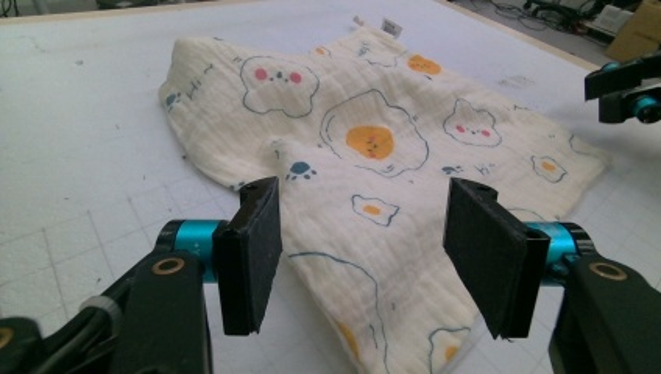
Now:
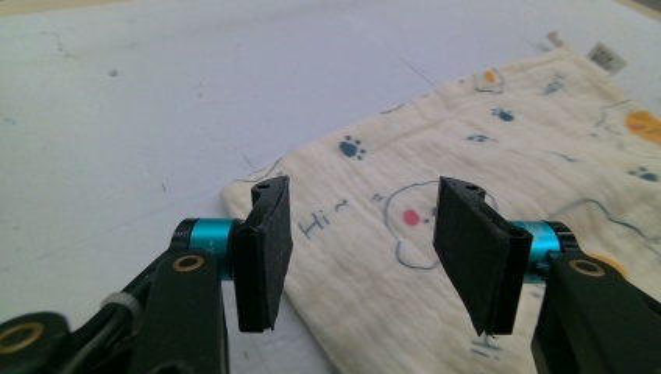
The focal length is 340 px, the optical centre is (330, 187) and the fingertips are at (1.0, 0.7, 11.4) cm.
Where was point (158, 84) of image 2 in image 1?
[115, 70]
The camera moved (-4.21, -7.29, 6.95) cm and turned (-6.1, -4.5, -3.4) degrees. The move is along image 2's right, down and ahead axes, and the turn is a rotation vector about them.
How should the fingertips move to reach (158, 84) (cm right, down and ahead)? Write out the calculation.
Same point in image 1: (115, 70)
Lens distortion: small
Without the rotation = (115, 70) rotated by (6.1, 4.5, 3.4) degrees = (150, 22)
Disparity in y = 22 - 84 = -62 px
Pixels from centre = 22 - 187 = -165 px
Depth = (focal length · move down - pixels from centre · move ahead) / disparity = (340 · (-7.29) - (-165) · 6.95) / (-62) = (-2478.6 - (-1146.75)) / (-62) = -1331.85 / (-62) = 21.5 cm
Right of the camera = (x - centre x) · depth / focal length = (158 - 330) · 21.5 / 340 = -10.9 cm
Down from the camera = (y - centre y) · depth / focal length = (84 - 187) · 21.5 / 340 = -6.5 cm
From the fingertips = (right, down, depth) - fingertips = (-10.9, -6.5, 21.5) - (1.0, 0.7, 11.4) = (-11.9, -7.2, 10.1) cm
Between the fingers? no
